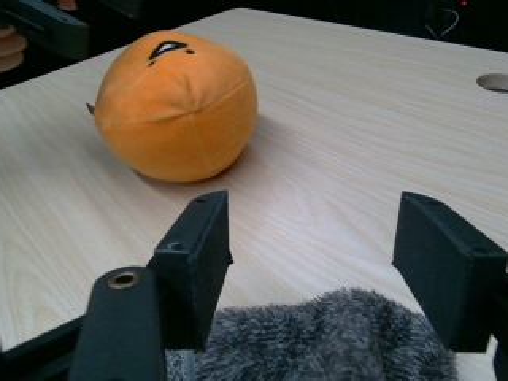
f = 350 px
The width across the orange plush at (177,103) works out to eleven centimetres.
